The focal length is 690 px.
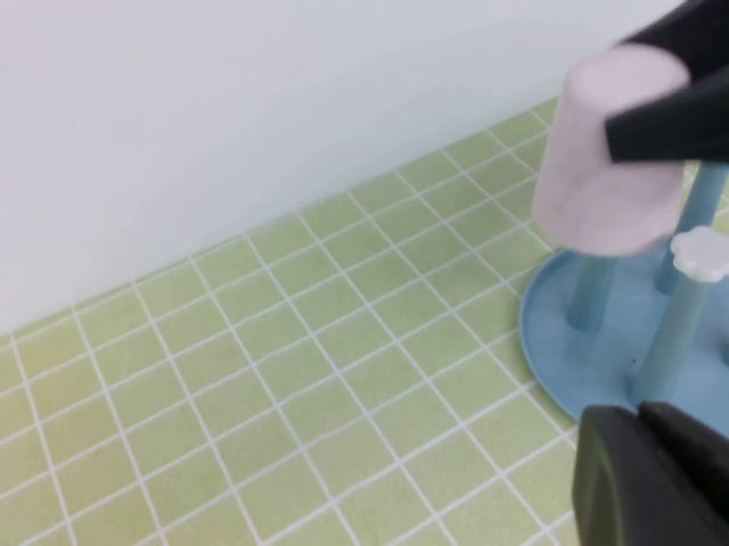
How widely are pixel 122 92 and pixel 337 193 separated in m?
0.24

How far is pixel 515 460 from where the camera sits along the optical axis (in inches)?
18.76

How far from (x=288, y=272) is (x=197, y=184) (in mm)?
110

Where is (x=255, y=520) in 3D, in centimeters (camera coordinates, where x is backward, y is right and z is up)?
(-46.4, -7.4, -16.1)

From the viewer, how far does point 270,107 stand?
59.3 centimetres

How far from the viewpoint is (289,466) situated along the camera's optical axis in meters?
0.49

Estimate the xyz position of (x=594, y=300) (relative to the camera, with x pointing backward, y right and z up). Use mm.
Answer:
(-519, 170, -15)

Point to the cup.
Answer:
(609,166)

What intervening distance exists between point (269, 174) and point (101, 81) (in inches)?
6.82

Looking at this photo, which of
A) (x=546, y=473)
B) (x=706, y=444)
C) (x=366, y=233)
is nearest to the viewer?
(x=706, y=444)

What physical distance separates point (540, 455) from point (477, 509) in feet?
0.20

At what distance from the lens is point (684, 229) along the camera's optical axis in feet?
1.56

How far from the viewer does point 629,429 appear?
0.10 metres

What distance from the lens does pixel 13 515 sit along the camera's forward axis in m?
0.49

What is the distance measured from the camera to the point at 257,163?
2.045 ft

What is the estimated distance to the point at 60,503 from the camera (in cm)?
48.9

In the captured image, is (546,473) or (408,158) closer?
(546,473)

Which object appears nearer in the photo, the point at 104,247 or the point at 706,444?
the point at 706,444
